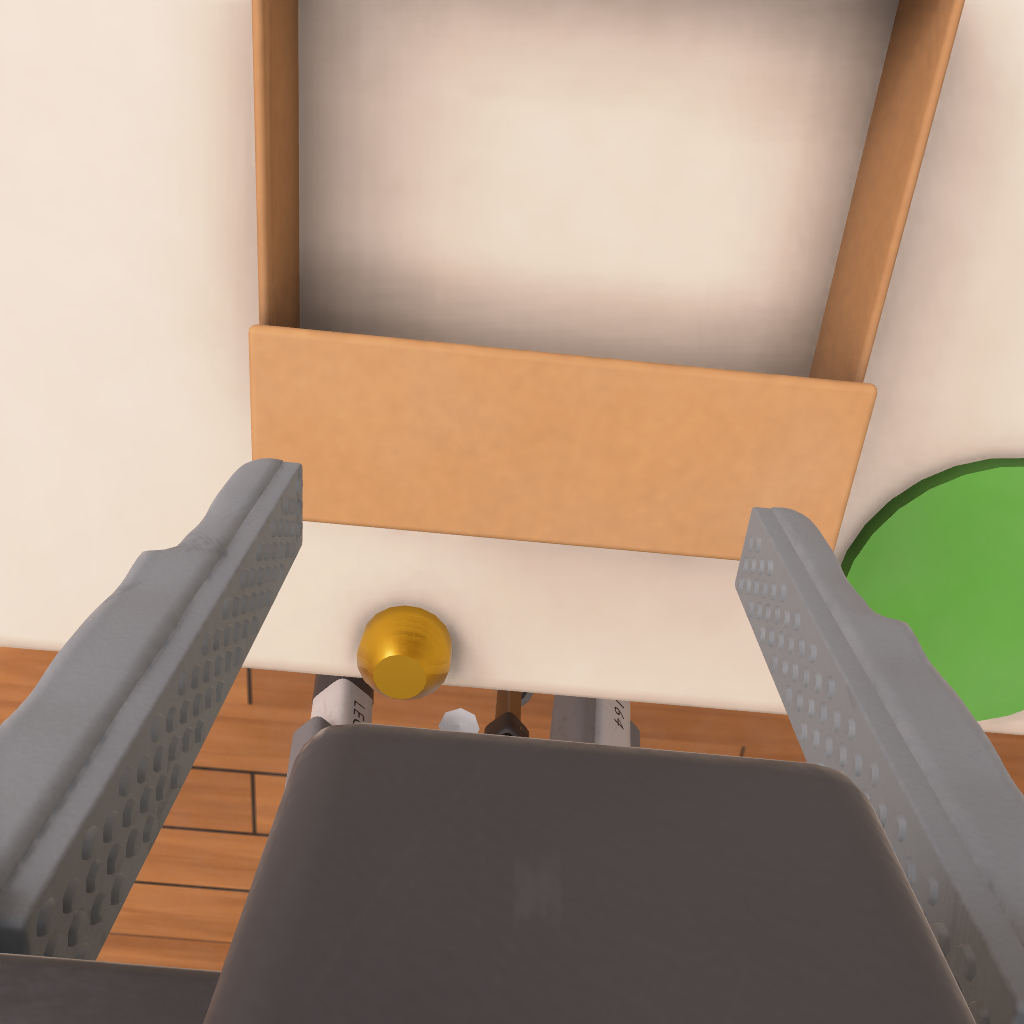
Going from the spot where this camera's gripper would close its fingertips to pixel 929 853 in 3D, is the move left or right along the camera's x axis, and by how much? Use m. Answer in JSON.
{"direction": "right", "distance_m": 0.040}

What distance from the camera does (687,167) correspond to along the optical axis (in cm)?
28.5

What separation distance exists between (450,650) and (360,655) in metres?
0.034

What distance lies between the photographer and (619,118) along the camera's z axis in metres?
0.280

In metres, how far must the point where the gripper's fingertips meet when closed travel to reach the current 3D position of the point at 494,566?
0.179

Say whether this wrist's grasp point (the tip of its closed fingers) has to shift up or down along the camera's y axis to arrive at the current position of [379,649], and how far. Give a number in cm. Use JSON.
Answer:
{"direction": "down", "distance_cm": 4.9}

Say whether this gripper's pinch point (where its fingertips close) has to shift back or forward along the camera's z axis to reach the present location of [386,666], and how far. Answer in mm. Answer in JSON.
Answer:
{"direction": "forward", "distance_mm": 171}

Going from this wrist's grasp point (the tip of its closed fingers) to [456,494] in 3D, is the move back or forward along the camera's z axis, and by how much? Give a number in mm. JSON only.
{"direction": "forward", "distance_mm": 107}

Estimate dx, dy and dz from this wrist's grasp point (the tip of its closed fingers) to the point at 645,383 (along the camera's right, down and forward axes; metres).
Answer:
(0.036, -0.039, 0.092)

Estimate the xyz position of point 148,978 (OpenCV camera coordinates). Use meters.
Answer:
(-0.023, 0.030, 0.058)

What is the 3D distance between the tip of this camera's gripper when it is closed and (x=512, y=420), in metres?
0.101

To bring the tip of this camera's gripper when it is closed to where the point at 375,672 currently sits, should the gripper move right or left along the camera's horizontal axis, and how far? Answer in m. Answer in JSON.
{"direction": "left", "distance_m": 0.053}

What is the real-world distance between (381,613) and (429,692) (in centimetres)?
3.6

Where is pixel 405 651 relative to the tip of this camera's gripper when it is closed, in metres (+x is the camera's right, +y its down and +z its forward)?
(-0.042, 0.049, 0.170)

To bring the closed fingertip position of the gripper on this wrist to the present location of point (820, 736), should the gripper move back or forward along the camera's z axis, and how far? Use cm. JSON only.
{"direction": "back", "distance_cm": 4.5}

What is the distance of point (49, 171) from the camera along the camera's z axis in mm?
289

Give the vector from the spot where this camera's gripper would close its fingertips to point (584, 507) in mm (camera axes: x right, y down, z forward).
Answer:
(20, -4, 108)

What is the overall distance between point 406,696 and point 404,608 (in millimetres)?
33

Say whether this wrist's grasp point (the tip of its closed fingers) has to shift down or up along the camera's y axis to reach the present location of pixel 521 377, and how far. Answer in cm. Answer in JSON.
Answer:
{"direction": "up", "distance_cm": 4.1}

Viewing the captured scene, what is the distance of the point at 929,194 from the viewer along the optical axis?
288 mm
